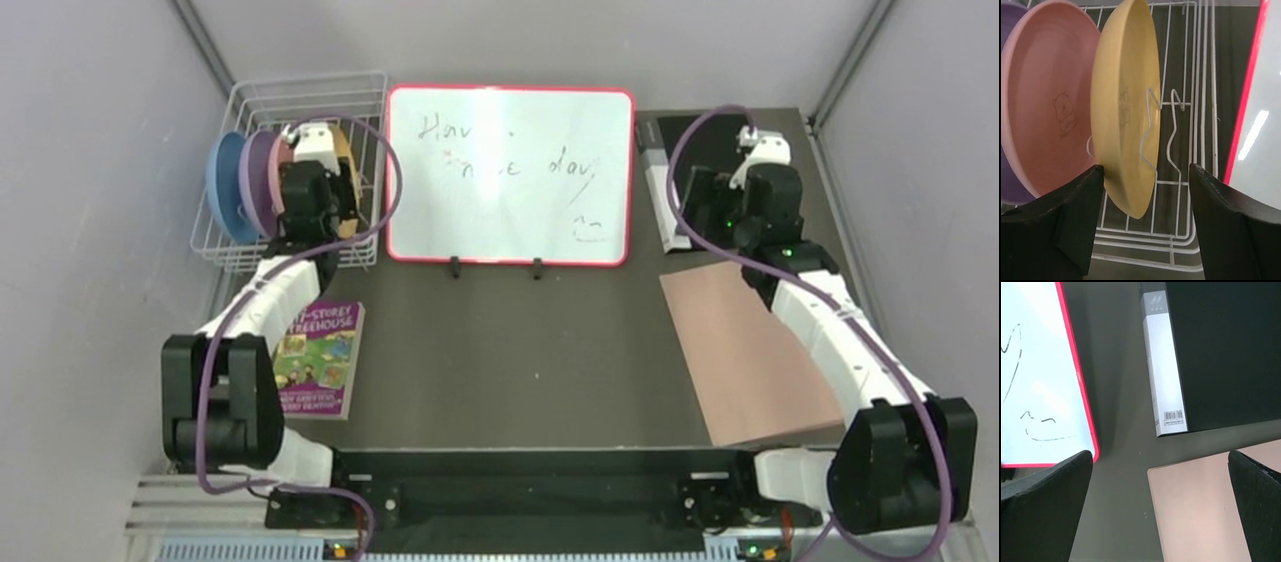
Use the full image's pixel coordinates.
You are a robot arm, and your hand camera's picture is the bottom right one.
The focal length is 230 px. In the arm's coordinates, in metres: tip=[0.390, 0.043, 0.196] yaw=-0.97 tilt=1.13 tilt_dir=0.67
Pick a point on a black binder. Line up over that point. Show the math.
Black binder: pixel (1241, 346)
Going straight down, the gripper lands at: (1179, 469)
Error right in the picture ≈ 0.094 m
Error up in the picture ≈ 0.177 m
Picture right, in the arm's axes = (cos(yaw), sin(yaw)) = (cos(-0.97), sin(-0.97)) = (0.565, -0.825)
Picture up, in the arm's axes = (-sin(yaw), cos(yaw)) = (0.825, 0.565)
Move = error right · picture right + error up · picture up = 0.094 · (0.565, -0.825) + 0.177 · (0.825, 0.565) = (0.199, 0.022) m
Goal = tip + move = (0.390, 0.043) + (0.199, 0.022) = (0.589, 0.065) m
Length of the move = √(0.199² + 0.022²) = 0.200 m
Lined up before the move (within 0.02 m)? 0.200 ≥ 0.02, so no
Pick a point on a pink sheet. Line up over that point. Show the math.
Pink sheet: pixel (1203, 507)
Going straight down, the gripper lands at: (1179, 469)
Error right in the picture ≈ 0.032 m
Error up in the picture ≈ -0.049 m
Picture right, in the arm's axes = (cos(yaw), sin(yaw)) = (cos(-0.97), sin(-0.97)) = (0.565, -0.825)
Picture up, in the arm's axes = (-sin(yaw), cos(yaw)) = (0.825, 0.565)
Move = error right · picture right + error up · picture up = 0.032 · (0.565, -0.825) + (-0.049) · (0.825, 0.565) = (-0.022, -0.054) m
Goal = tip + move = (0.390, 0.043) + (-0.022, -0.054) = (0.368, -0.011) m
Length of the move = √((-0.022)² + (-0.054)²) = 0.058 m
Lined up before the move (within 0.02 m)? 0.058 ≥ 0.02, so no
